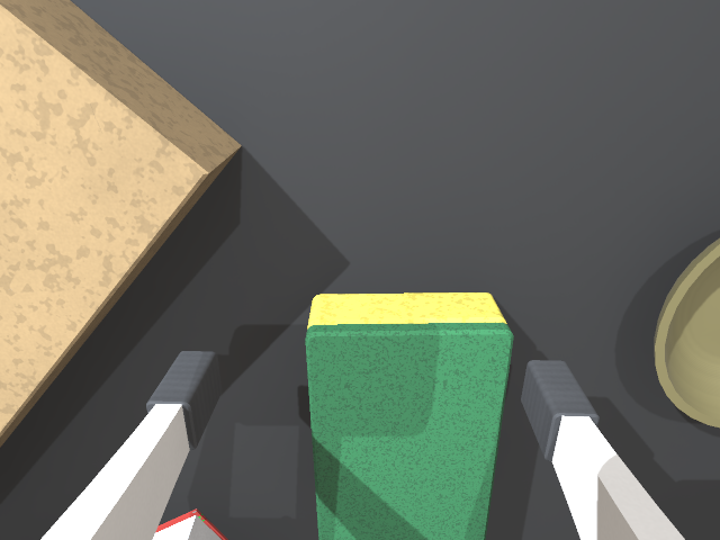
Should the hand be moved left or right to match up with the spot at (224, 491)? My answer: left.
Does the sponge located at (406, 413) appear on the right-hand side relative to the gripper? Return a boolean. true
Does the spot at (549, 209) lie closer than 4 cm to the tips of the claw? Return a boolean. false
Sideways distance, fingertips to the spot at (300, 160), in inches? Close to 0.8 in left.
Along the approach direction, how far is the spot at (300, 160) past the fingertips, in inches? Still 1.3 in.
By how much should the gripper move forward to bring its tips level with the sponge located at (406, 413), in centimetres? 0.8 cm in the pointing direction.
